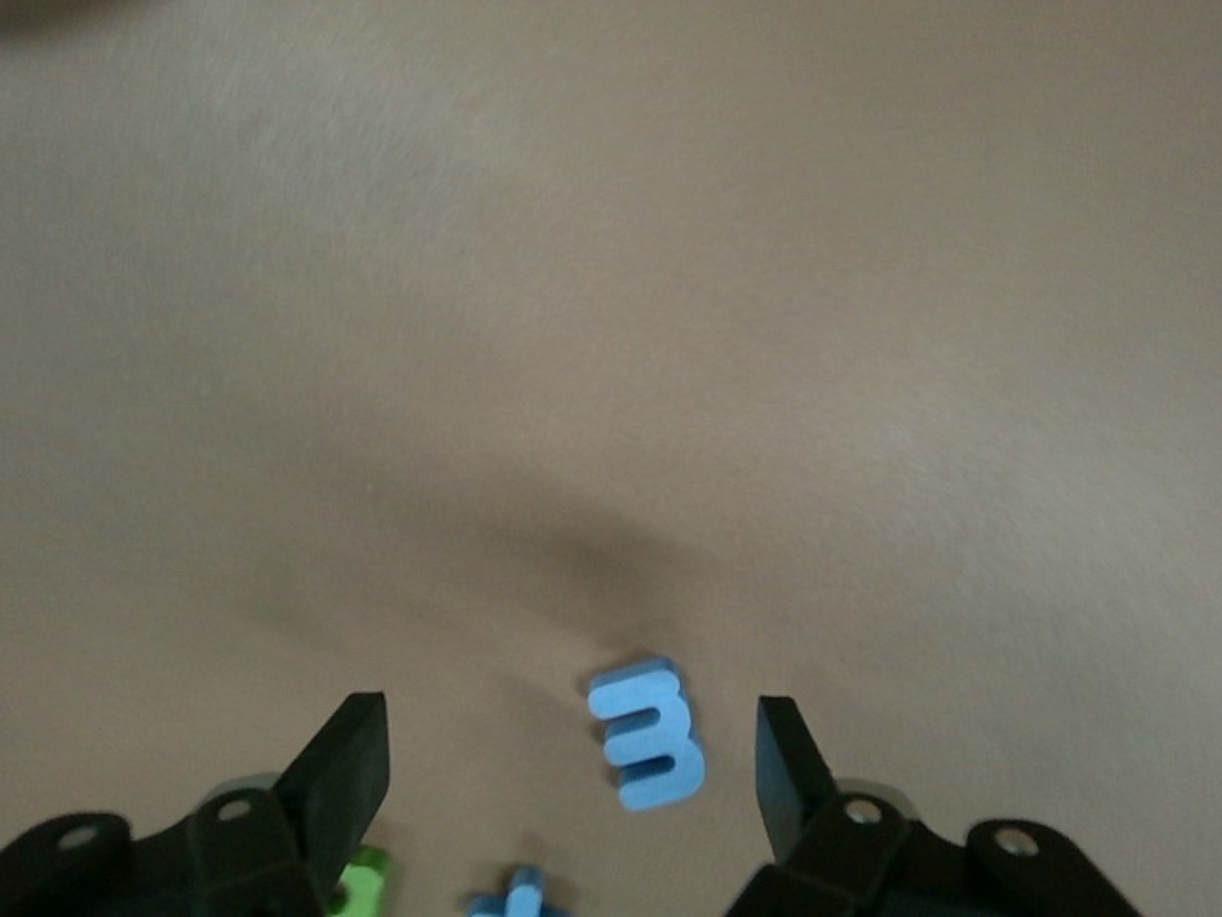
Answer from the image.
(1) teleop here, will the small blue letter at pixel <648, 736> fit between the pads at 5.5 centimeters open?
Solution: yes
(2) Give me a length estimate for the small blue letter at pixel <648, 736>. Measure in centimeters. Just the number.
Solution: 3.8
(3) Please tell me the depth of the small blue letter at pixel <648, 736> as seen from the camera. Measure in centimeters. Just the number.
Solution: 19.2
